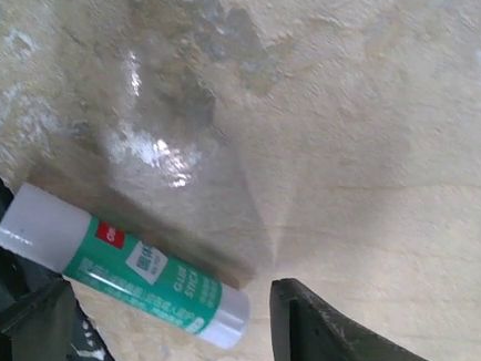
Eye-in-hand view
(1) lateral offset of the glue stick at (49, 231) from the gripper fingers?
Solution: Close to 35 mm left.
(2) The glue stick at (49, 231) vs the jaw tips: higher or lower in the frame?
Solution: The glue stick at (49, 231) is higher in the frame.
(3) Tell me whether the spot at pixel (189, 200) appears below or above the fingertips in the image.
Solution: The spot at pixel (189, 200) appears above the fingertips in the image.
